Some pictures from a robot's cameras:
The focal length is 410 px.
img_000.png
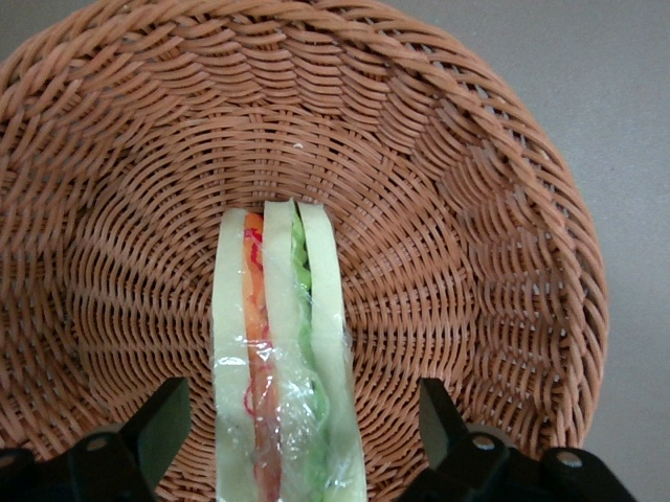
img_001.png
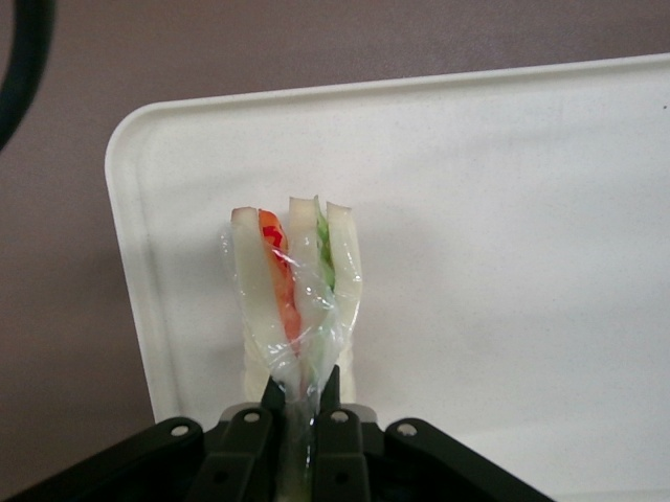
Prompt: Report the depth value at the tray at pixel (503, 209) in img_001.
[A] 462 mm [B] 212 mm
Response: [B]

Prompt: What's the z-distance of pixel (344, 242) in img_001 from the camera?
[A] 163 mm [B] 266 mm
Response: [A]

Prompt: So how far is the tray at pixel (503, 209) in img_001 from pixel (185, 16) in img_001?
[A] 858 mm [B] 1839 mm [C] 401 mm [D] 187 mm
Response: [D]

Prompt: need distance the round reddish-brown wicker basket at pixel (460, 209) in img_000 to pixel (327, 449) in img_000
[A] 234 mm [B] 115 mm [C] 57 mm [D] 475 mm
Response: [B]

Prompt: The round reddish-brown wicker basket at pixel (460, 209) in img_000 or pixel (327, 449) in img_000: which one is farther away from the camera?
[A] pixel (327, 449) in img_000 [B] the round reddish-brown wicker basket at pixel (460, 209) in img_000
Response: [B]

